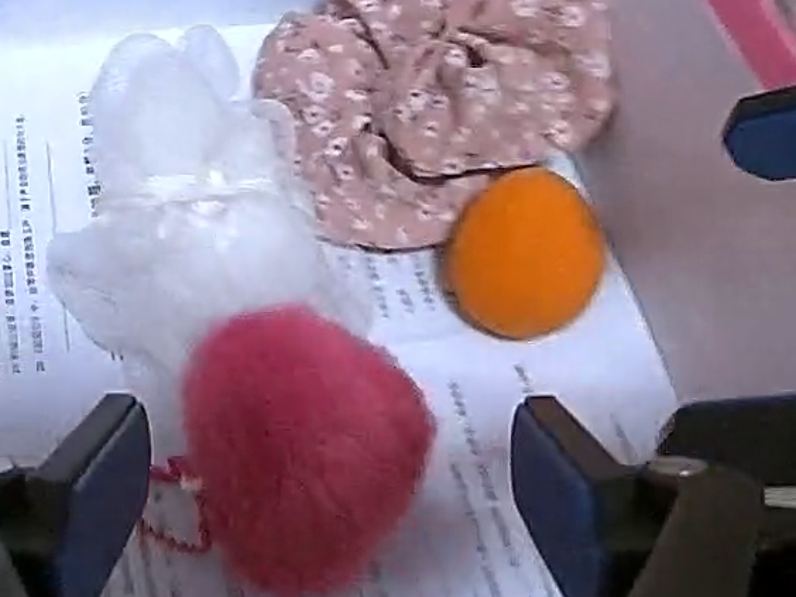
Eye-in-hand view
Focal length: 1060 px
Using top-left origin pixel coordinates, which of the floral scrunchie @ x=432, y=109 or the orange ball @ x=518, y=257 has the minimum vertical coordinate?
=> The floral scrunchie
Viewing this image upside down (turned, not mirrored), which side of the floral scrunchie @ x=432, y=109 is the fuzzy pink pompom @ x=308, y=469 on, left or right?
=> Right
Nudge the floral scrunchie @ x=432, y=109 a little rightward in the picture: are the fuzzy pink pompom @ x=308, y=469 and the floral scrunchie @ x=432, y=109 then closer together or further apart?
=> Further apart
Scanning the photo from its left edge to its right, does the centre come before or after the orange ball @ x=518, y=257?
=> Before
